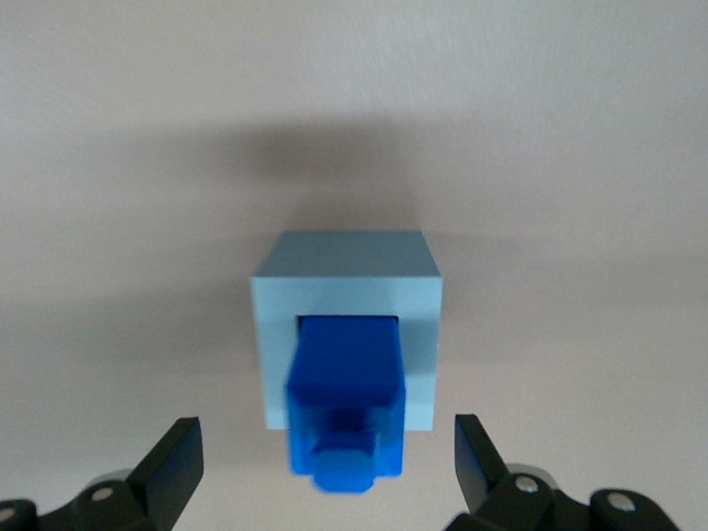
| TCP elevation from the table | 14 centimeters |
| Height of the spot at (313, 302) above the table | 8 centimeters |
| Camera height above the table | 26 centimeters |
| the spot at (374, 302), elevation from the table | 8 centimeters |
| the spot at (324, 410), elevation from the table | 14 centimeters |
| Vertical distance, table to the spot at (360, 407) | 14 centimeters |
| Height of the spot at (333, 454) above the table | 15 centimeters |
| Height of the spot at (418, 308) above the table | 8 centimeters |
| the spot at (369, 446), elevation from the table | 15 centimeters |
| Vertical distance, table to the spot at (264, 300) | 8 centimeters |
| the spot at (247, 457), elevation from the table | 0 centimeters |
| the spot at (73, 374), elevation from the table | 0 centimeters |
